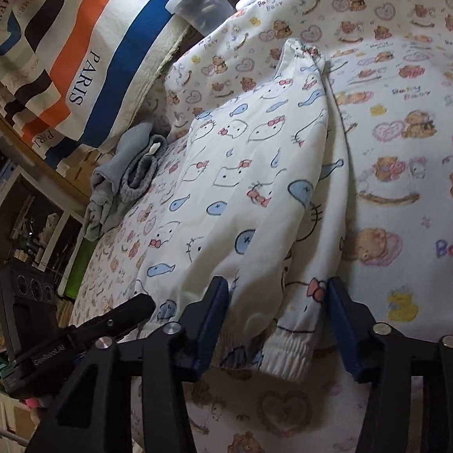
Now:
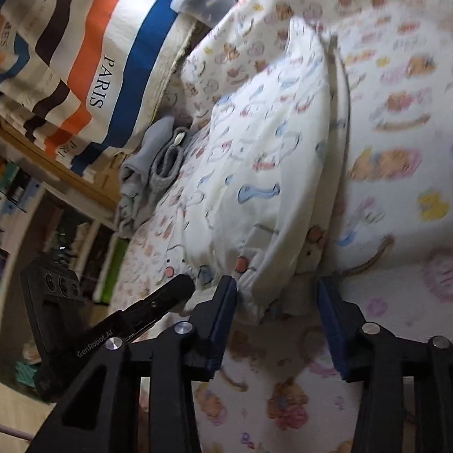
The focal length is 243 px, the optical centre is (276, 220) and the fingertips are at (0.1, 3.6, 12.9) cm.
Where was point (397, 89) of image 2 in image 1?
[388, 150]
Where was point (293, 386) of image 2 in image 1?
[251, 439]
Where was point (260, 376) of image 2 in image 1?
[220, 425]
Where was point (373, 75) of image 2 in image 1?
[365, 125]
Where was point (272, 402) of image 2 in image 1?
[232, 448]
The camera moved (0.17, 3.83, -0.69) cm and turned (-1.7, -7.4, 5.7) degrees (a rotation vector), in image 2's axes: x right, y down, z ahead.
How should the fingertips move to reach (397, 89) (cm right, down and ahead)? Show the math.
Match in image 1: (388, 150)
Lens distortion: too large to triangulate
Estimated depth ≈ 15.1 cm
Right of the camera ≈ 9.3 cm
Down from the camera ≈ -10.2 cm
Offset = (right, down, depth) − fingertips = (9.3, -10.2, 15.1) − (0.1, 3.6, 12.9) = (9.2, -13.8, 2.2) cm
Would the fingertips close on that exact spot? no
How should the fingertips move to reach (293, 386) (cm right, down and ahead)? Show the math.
Match in image 1: (251, 439)
Lens distortion: too large to triangulate
Estimated depth ≈ 11.4 cm
Right of the camera ≈ 1.0 cm
Down from the camera ≈ 9.4 cm
Offset = (right, down, depth) − fingertips = (1.0, 9.4, 11.4) − (0.1, 3.6, 12.9) = (0.9, 5.8, -1.5) cm
Would the fingertips close on that exact spot? no
